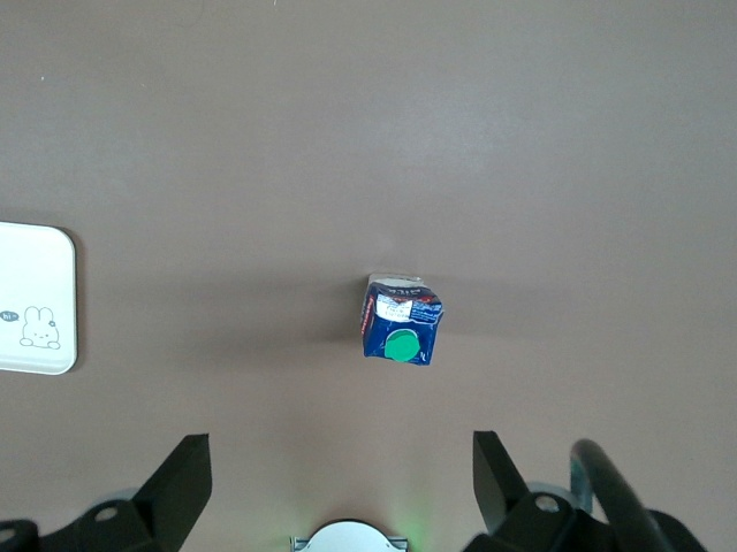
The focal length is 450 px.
[request] Camera distance of the milk at (400, 321)?
[reply] 42.9 centimeters.
[request] Camera distance of the tray at (35, 298)?
[reply] 64.0 centimeters.
[request] Camera distance of the spot at pixel (185, 375)?
[reply] 66.2 centimeters.
[request] Camera distance of the spot at pixel (145, 408)?
[reply] 67.4 centimeters.
[request] Camera distance of the spot at pixel (420, 206)?
[reply] 60.8 centimeters.
[request] Camera distance of the spot at pixel (33, 257)?
[reply] 62.9 centimeters.
[request] how far apart the milk at (400, 321) and the spot at pixel (101, 498)
[reply] 61.9 centimeters.
